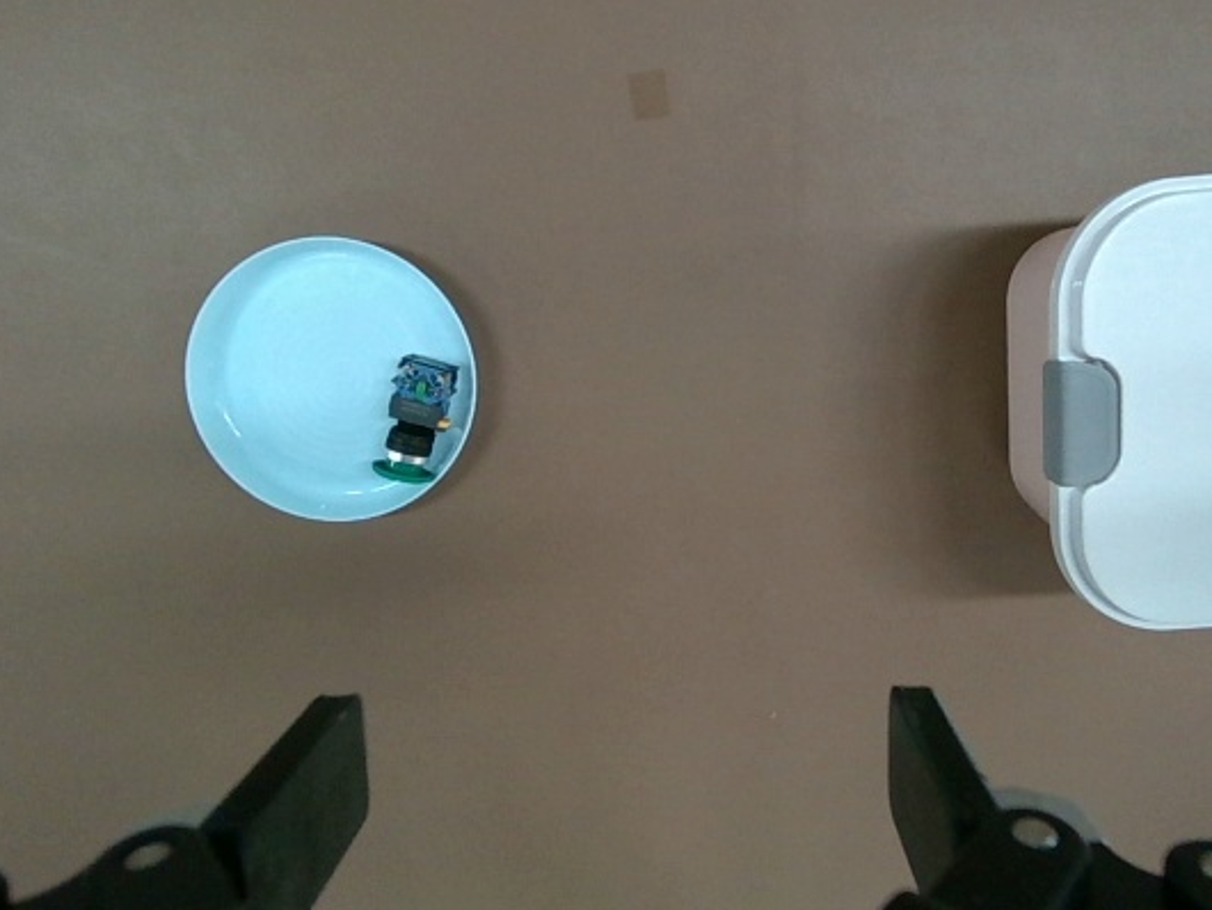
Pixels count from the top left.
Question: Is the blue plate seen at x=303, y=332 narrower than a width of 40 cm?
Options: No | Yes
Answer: Yes

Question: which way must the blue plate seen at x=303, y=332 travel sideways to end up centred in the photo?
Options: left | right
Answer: right

